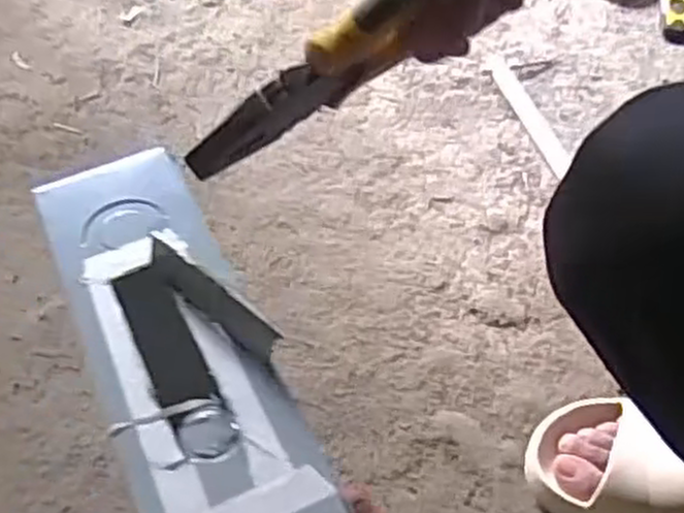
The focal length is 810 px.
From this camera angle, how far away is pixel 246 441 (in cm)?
34.4

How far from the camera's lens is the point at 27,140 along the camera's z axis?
906 mm

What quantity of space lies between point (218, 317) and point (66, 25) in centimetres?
78.4

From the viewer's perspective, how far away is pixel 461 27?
36.9 centimetres

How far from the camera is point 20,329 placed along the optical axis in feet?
2.452

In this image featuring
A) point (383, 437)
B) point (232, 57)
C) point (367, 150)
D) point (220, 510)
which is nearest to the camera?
point (220, 510)

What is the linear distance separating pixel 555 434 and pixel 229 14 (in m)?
0.686

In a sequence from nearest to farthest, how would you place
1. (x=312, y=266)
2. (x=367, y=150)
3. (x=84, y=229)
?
1. (x=84, y=229)
2. (x=312, y=266)
3. (x=367, y=150)

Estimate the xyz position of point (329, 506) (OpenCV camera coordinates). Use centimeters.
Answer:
(-0.5, 10.2, 32.5)

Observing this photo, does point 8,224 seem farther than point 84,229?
Yes

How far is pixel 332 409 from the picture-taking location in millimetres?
691

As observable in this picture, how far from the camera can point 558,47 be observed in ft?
3.265

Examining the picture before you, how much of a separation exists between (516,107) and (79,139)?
19.37 inches

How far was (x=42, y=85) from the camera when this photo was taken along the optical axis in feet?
3.198

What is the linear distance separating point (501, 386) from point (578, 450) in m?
0.098

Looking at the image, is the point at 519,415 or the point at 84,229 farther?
the point at 519,415

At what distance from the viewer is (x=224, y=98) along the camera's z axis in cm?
93.6

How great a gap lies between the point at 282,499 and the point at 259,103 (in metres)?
0.174

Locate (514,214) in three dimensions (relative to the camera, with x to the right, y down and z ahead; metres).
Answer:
(0.176, -0.043, 0.834)

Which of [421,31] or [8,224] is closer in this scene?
[421,31]

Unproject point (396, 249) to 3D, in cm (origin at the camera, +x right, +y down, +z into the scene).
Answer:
(5.4, -0.7, 80.8)

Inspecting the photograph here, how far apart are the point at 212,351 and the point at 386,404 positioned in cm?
34.9

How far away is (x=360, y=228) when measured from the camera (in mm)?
827
